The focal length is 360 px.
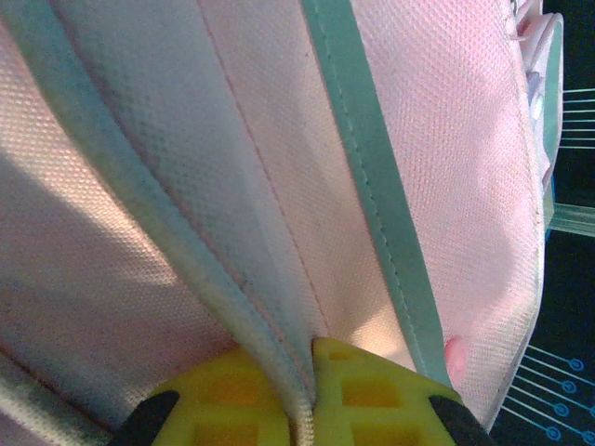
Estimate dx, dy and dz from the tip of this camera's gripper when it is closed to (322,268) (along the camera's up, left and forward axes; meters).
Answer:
(0.022, -0.005, 0.001)

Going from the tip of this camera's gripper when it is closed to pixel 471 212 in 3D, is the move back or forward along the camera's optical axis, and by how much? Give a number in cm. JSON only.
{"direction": "forward", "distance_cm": 3.8}

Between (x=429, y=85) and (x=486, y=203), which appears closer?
(x=429, y=85)

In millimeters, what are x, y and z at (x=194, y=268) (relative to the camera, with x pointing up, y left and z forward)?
(-8, 18, 62)

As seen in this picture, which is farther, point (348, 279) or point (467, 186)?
point (467, 186)

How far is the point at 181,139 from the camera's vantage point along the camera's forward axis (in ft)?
0.201

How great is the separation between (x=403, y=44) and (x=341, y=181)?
43 millimetres

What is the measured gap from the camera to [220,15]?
6.6cm

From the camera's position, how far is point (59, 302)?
6.6cm

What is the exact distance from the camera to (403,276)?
0.361 feet

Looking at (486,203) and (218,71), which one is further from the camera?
(486,203)

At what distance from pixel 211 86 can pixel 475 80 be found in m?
0.093

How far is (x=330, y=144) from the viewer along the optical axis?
3.53 inches

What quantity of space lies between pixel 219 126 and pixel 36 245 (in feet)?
0.124

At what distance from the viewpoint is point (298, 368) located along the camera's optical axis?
0.070 m

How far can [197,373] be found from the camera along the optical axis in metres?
0.069

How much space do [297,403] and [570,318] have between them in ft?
2.336

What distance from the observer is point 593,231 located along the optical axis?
24.74 inches

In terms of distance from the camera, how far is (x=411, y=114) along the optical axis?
10.6 cm

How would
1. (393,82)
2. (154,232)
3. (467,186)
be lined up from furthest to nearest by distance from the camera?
(467,186)
(393,82)
(154,232)

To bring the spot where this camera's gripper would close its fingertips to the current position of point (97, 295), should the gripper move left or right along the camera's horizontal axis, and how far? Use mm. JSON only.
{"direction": "left", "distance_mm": 39}

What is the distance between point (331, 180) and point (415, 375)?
48 millimetres

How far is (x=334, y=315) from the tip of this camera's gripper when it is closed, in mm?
14

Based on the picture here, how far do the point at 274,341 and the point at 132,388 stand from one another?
33 millimetres

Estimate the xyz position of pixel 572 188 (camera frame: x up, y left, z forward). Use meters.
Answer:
(0.060, -0.481, 0.626)

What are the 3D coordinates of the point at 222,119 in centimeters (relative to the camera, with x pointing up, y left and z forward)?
(1.9, 1.4, 6.6)

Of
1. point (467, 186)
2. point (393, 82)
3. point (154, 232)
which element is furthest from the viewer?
point (467, 186)
